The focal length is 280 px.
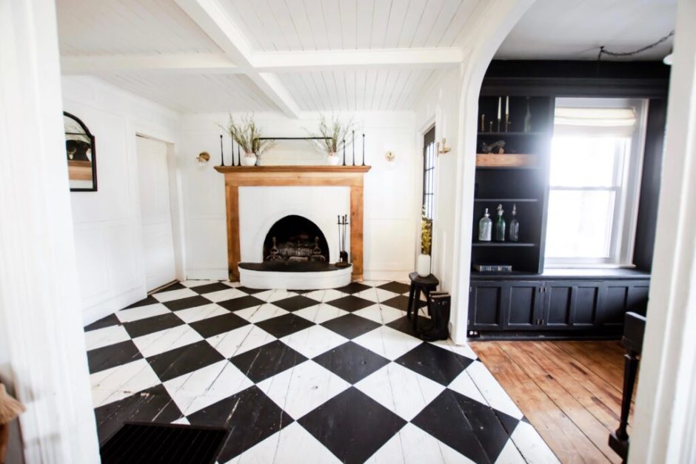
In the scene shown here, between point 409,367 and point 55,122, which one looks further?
point 409,367

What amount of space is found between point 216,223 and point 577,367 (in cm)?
455

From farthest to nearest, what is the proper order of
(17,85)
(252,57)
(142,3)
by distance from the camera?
(252,57) → (142,3) → (17,85)

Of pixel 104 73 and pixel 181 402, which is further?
pixel 104 73

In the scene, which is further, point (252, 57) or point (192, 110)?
point (192, 110)

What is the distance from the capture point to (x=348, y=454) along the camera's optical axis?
1.43 meters

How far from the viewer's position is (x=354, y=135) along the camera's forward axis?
13.9ft

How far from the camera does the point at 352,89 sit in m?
3.25

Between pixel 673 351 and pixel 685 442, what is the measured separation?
24cm

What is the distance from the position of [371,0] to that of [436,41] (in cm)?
74

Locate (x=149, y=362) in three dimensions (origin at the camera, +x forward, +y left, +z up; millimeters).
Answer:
(2215, 1551, -1022)

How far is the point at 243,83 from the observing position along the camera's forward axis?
308 centimetres

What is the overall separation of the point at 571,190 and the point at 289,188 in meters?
3.37

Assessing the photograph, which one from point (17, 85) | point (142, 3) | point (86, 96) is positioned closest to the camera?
point (17, 85)

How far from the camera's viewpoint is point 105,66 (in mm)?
2457

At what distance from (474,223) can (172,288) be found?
13.2 ft

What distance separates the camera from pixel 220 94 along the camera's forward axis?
343cm

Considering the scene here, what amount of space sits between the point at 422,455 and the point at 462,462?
0.62 feet

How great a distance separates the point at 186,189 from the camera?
4324 millimetres

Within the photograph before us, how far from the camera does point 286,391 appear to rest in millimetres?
1884

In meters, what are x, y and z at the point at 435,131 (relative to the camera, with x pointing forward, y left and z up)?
(3.26, -1.00, 1.16)

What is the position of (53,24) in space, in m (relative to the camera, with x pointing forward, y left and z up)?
(0.83, 0.86, 0.61)

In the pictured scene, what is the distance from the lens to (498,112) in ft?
8.57
